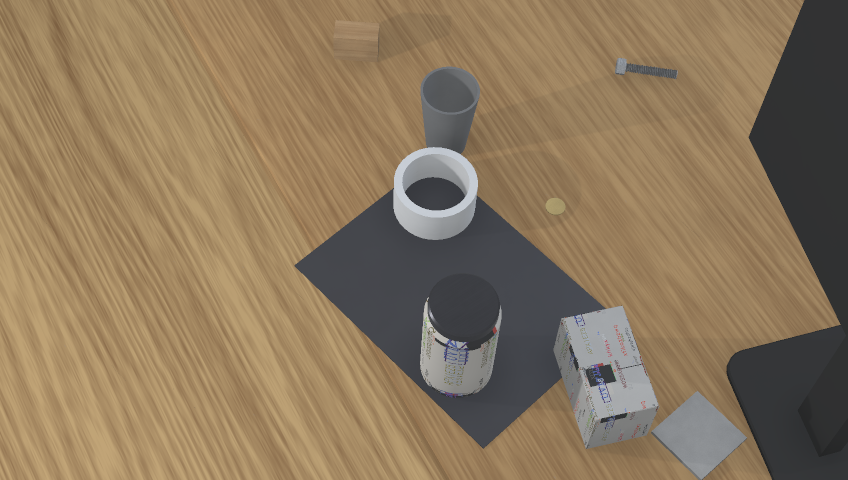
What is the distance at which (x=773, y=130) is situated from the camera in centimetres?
144.2

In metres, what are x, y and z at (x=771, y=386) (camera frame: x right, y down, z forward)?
(0.372, 0.157, 1.490)

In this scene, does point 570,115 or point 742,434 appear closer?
point 742,434

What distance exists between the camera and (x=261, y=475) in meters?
2.16

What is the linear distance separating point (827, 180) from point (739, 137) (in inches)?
12.84

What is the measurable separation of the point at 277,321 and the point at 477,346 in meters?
0.97

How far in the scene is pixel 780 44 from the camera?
5.724 feet

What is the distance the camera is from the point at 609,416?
1.39 m

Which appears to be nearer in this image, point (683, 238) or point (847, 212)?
point (847, 212)

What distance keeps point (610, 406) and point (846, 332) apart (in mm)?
245

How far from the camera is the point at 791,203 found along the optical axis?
143.9 centimetres

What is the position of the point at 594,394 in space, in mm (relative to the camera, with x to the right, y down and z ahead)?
(172, 156, 1404)

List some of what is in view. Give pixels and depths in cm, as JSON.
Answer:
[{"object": "box", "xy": [605, 377], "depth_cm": 141.4}]

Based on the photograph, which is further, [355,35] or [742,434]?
[355,35]

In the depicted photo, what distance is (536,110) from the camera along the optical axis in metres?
1.68

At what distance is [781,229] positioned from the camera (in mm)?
1604

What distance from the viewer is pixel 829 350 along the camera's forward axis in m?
1.51

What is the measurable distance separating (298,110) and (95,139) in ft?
3.01
